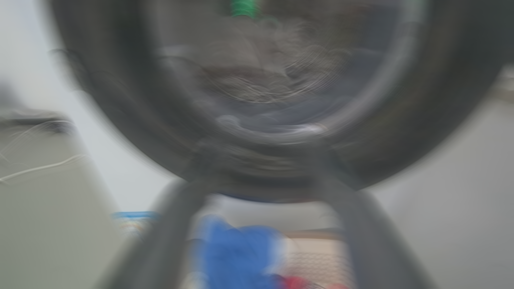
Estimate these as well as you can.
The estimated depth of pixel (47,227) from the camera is 61.9 cm.
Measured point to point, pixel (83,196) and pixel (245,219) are 52.7 cm apart.
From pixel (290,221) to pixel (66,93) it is 46.0 cm.
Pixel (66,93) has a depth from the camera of 30.9 cm.
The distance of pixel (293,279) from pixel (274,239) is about 10.4 cm.
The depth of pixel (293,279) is 43.3 cm.
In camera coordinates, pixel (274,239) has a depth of 39.6 cm.
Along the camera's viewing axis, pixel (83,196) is 69.9 cm out.
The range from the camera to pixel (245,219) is 50.0 cm.
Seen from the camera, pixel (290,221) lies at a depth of 51.9 cm.
